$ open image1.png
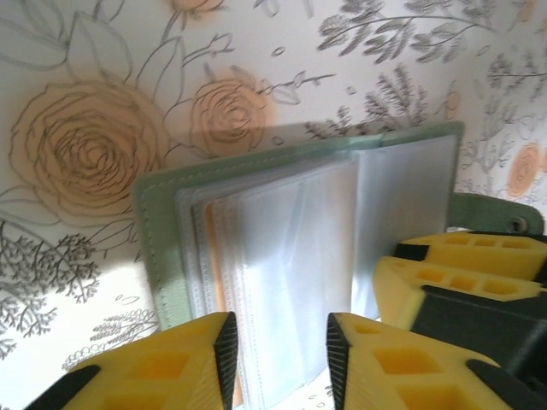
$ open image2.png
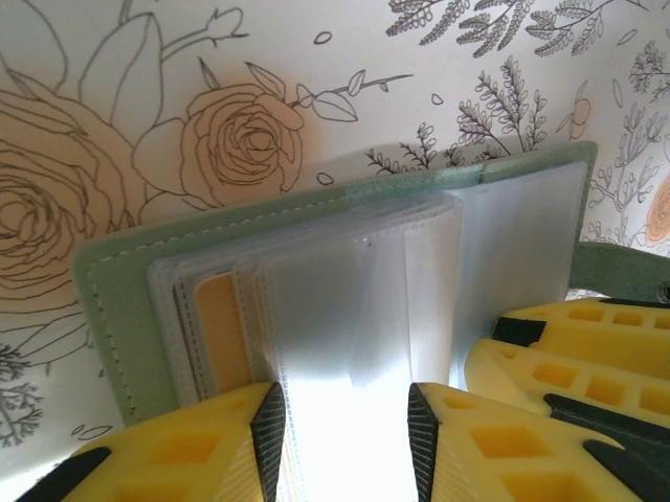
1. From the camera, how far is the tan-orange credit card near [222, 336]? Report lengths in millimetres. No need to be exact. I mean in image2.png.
86 mm
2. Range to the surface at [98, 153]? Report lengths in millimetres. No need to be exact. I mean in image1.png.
93 mm
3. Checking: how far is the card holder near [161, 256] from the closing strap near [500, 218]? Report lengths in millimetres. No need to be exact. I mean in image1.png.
166 mm
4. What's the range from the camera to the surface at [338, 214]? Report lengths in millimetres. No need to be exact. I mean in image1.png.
141 mm
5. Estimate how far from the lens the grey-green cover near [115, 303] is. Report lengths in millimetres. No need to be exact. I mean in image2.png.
80 mm
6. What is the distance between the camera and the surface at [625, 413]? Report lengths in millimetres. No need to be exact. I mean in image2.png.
90 mm
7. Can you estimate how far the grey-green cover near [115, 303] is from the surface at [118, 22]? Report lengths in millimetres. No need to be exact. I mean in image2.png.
51 mm
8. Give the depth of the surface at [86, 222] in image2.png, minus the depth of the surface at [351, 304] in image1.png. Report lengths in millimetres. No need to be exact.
-93 mm
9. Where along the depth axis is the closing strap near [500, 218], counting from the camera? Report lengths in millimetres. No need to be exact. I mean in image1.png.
171 mm
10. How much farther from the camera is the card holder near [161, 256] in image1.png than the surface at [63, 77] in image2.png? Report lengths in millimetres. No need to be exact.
45 mm
